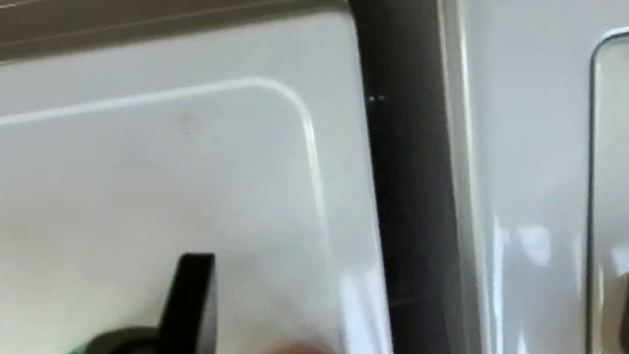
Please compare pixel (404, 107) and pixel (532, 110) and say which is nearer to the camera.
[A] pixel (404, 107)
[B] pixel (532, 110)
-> [B] pixel (532, 110)
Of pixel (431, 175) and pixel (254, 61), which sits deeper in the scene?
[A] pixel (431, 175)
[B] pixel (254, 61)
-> [A] pixel (431, 175)
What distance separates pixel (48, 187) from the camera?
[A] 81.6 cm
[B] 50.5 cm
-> [B] 50.5 cm
